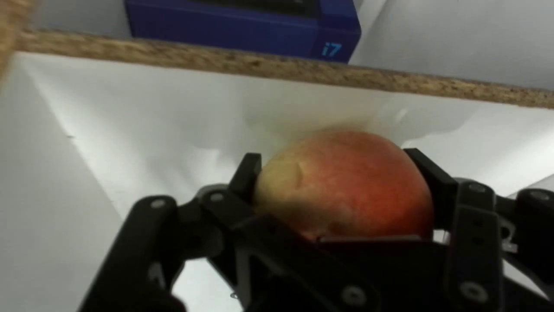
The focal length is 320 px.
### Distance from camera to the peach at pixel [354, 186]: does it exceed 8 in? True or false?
false

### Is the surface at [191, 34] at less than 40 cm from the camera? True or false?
true

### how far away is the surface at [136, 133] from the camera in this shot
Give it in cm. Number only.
14.9

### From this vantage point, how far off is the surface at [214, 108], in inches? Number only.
5.5

